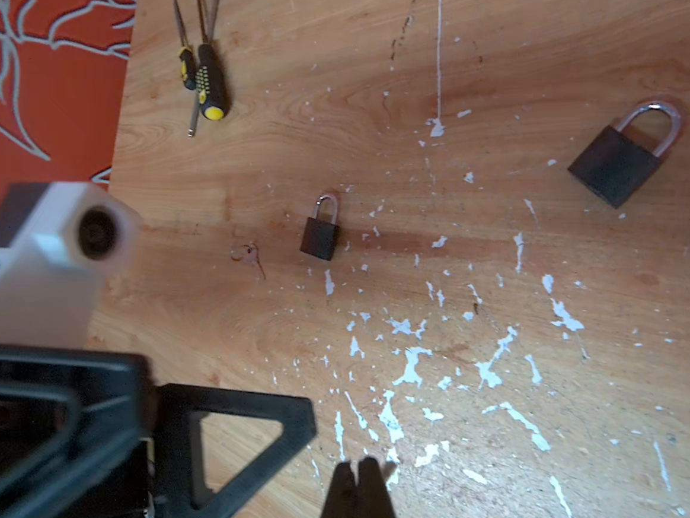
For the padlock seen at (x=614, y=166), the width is 1.2 inches.
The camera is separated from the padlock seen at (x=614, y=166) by 8.1 inches.
